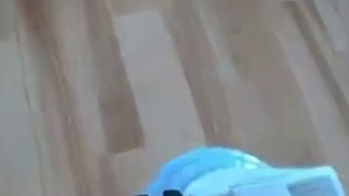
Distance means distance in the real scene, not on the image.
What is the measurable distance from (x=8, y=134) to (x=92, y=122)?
65 millimetres

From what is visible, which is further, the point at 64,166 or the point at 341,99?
the point at 341,99

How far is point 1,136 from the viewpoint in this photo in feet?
1.03

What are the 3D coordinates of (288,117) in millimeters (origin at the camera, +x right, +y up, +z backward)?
(89, -16, -354)

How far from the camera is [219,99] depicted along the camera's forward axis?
352 mm

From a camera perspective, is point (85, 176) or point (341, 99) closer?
point (85, 176)

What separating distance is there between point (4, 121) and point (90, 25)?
10.8 centimetres

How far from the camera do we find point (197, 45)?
1.211ft

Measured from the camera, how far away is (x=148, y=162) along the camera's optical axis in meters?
0.32

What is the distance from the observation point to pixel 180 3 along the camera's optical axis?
1.260 feet

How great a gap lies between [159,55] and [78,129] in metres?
0.09

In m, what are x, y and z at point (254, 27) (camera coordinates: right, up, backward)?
(0.066, 0.059, -0.384)

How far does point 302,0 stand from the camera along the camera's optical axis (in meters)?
0.40

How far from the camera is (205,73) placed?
1.180 ft

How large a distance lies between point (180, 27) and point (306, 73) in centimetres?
11.0

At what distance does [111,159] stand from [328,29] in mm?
217

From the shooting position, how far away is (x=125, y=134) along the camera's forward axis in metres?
0.33

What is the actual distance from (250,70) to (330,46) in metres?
0.07

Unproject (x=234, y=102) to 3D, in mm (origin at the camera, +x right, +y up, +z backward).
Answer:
(46, -5, -352)

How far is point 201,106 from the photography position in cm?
34.7

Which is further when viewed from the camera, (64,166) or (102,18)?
(102,18)
